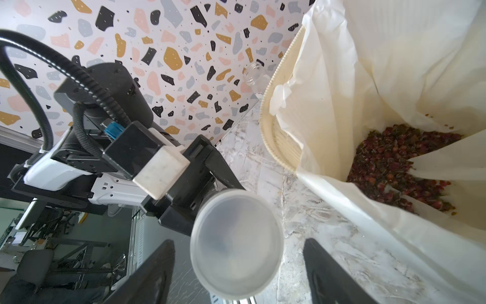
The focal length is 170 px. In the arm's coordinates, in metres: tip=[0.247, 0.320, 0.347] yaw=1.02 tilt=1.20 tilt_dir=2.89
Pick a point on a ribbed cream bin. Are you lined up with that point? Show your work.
Ribbed cream bin: at (282, 147)
Spot straight below the gripper: (243, 248)
Gap right in the picture: about 0.019 m
Gap up in the picture: about 0.082 m
Picture right, in the arm's axes = (cos(yaw), sin(yaw)) = (cos(1.02), sin(1.02)) = (0.523, 0.852)
Picture up, in the arm's axes = (-sin(yaw), cos(yaw)) = (-0.852, 0.523)
Move = gap right * picture right + gap up * picture up = 0.019 * (0.523, 0.852) + 0.082 * (-0.852, 0.523) = (-0.060, 0.059) m
Goal = tip + move = (0.247, 0.320) + (-0.060, 0.059) = (0.187, 0.379) m
Length of the move = sqrt((-0.060)^2 + 0.059^2) = 0.084 m
Lined up (within 0.02 m)? 0.084 >= 0.02, so no
